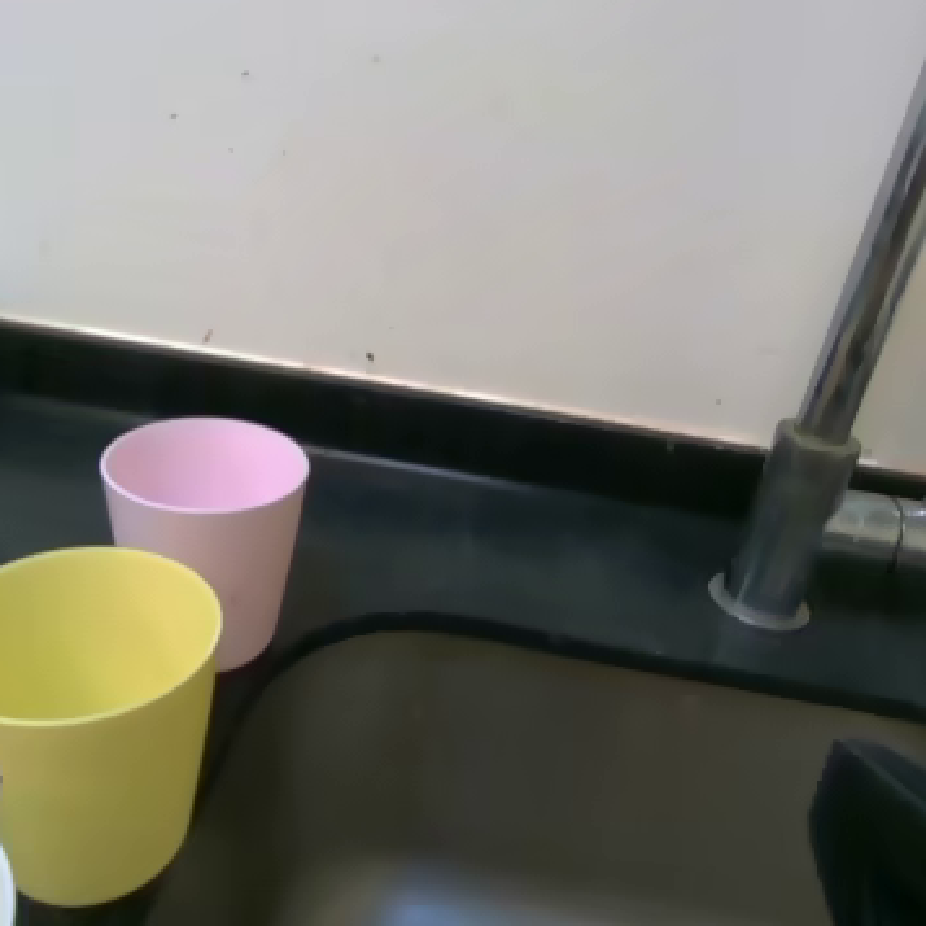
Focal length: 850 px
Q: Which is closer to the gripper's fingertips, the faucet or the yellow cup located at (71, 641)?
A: yellow cup
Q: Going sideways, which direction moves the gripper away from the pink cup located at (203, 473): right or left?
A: right
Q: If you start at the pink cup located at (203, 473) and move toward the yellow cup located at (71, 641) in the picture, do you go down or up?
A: down
